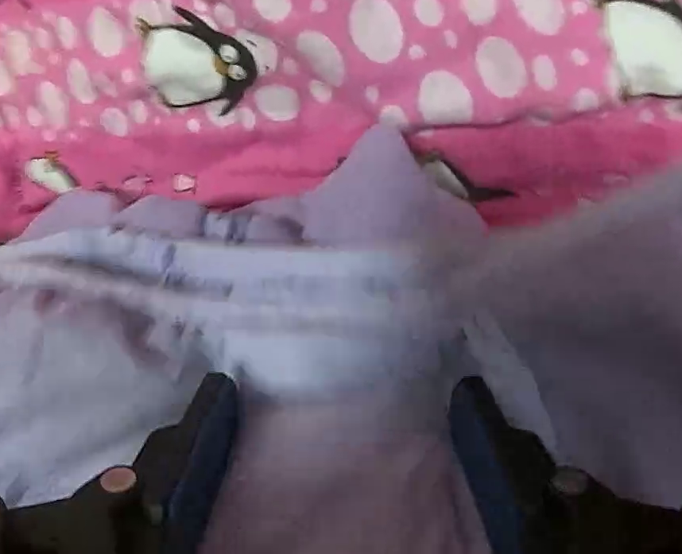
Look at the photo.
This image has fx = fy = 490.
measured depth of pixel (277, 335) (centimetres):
12.7
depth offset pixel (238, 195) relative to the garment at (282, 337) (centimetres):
7.6
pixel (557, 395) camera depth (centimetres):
10.7
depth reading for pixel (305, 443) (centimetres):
11.0
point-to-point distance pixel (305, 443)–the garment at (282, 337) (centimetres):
3.0
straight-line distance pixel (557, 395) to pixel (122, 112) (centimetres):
19.9
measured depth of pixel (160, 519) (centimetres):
7.1
